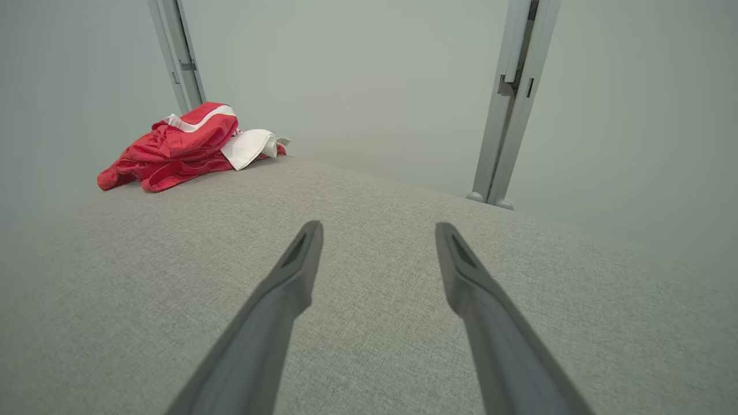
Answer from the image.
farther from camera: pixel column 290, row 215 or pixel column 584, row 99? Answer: Pixel column 584, row 99
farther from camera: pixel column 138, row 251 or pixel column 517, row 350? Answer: Pixel column 138, row 251
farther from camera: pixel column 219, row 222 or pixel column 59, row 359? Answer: Pixel column 219, row 222
